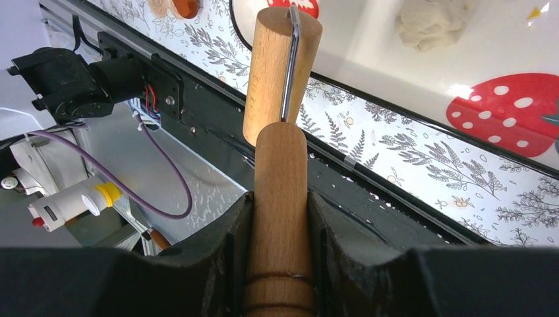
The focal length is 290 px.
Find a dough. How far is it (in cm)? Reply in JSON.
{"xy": [432, 20], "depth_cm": 18.6}
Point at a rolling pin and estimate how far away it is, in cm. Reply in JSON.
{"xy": [280, 295], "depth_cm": 9.9}
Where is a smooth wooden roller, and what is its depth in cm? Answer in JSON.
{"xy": [274, 26], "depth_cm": 15.7}
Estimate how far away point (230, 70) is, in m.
0.35
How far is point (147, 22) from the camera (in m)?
0.40
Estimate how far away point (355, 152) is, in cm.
30.2
